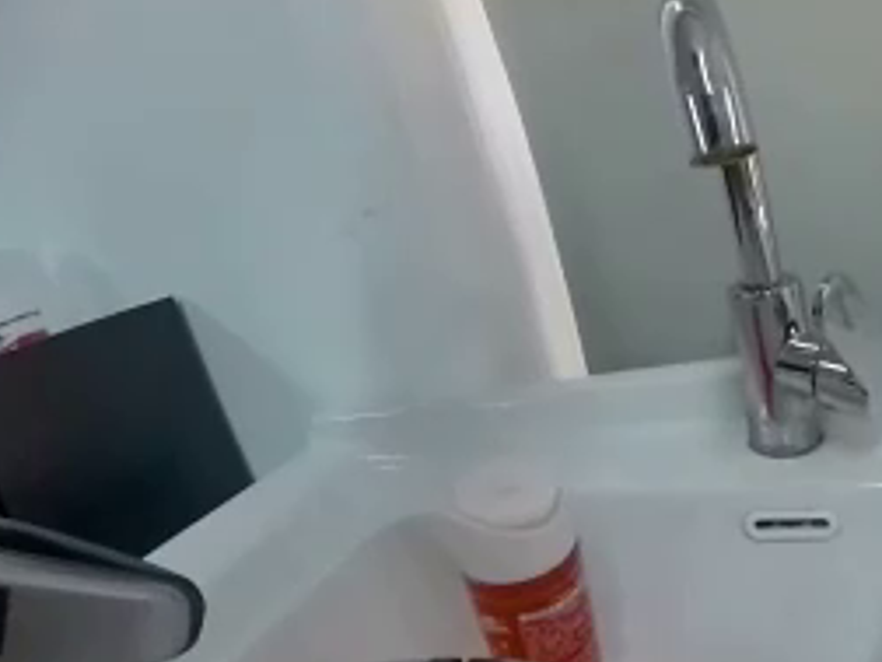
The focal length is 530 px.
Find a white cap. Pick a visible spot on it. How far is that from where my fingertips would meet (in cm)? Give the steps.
Where the fingertips would meet: pixel (443, 637), depth: about 10.7 cm
White cap: pixel (505, 527), depth: about 21.3 cm
Ahead = object depth - fingertip depth = 21.3 - 10.7 = 10.6 cm
Right of the fingertips: about 1.9 cm
Down from the fingertips: about 0.4 cm
Straight-line distance = sqrt(ahead^2 + right^2 + down^2) = sqrt(10.6^2 + 1.9^2 + 0.4^2) = 10.8 cm
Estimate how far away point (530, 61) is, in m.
0.491
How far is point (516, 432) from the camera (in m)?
0.463
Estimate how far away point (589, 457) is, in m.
0.395
